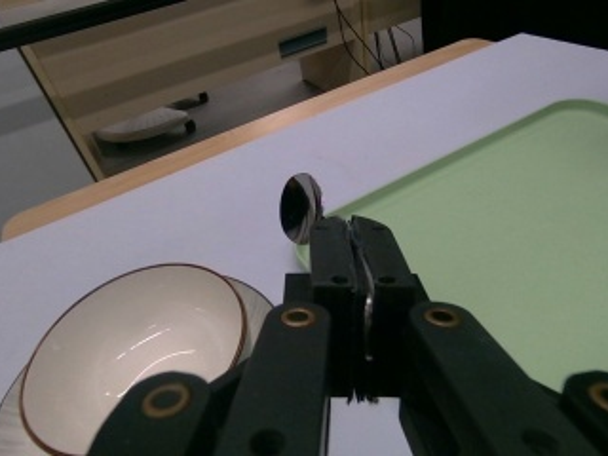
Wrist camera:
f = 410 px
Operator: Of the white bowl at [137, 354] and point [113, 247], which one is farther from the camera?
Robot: Point [113, 247]
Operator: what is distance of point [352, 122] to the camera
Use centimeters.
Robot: 51.3 cm
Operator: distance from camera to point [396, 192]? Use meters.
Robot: 0.387 m
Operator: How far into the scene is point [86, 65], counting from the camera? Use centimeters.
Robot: 126.3 cm
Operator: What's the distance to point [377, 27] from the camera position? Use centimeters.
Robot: 161.9 cm
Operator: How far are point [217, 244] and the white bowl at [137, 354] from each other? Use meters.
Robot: 0.137 m
